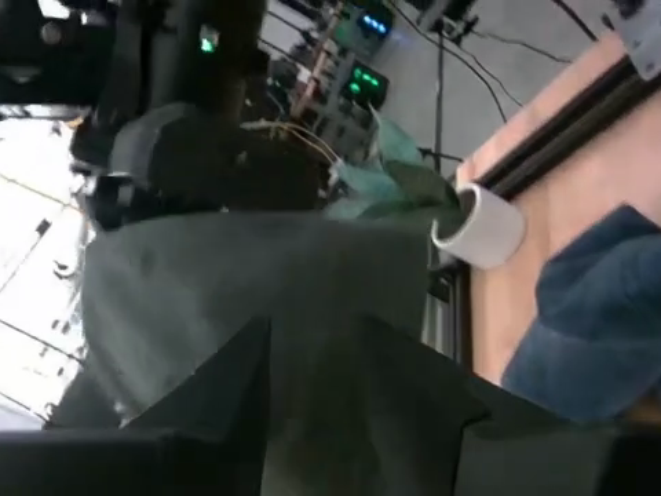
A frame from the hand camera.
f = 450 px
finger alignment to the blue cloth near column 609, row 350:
Right 24.8 centimeters; down 12.7 centimeters.
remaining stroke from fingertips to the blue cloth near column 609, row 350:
19.1 centimeters.
